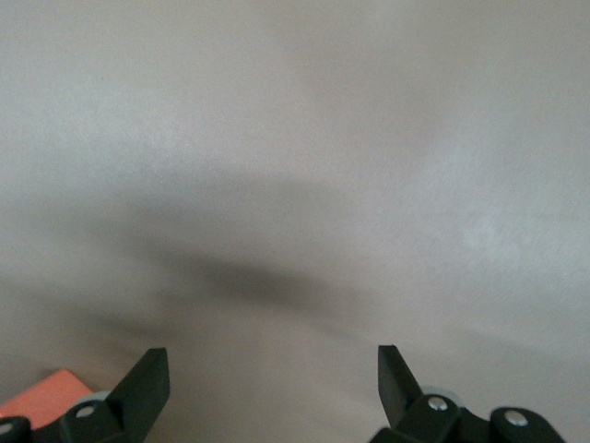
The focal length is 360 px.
> find the forward offset of the orange block at pixel 45,394 from the fingertips along the tool axis
A: 21 mm B: 42 mm C: 83 mm
C: 83 mm
> Where is the orange block at pixel 45,394 vertically relative to where my hand is pointing, in the wrist camera image?
A: 73 mm down B: 73 mm up
A: 73 mm down
> Figure out whether the orange block at pixel 45,394 lies left or right of the hand.
A: left B: right
A: left
